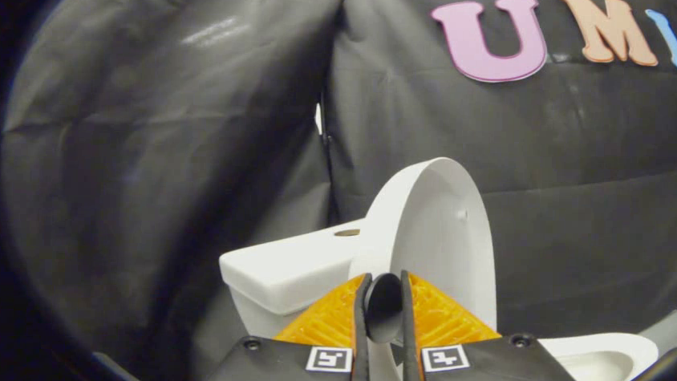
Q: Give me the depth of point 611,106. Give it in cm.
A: 34.7
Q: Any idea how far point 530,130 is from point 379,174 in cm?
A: 40.6
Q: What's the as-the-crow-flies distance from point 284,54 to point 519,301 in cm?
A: 93.1
